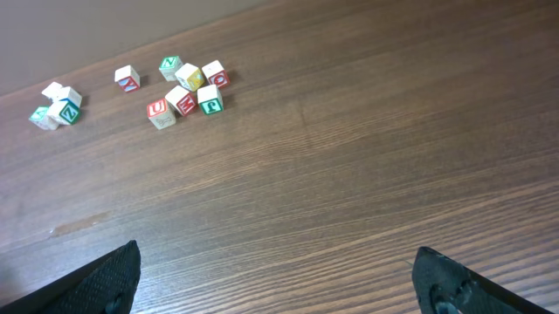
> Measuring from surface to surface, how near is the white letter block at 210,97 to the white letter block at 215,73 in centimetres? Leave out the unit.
2.2
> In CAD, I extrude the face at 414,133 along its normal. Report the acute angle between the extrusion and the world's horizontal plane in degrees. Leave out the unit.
90
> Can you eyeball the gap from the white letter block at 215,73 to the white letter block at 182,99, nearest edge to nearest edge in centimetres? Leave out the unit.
3.4
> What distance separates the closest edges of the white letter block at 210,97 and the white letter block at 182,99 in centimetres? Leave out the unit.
1.3
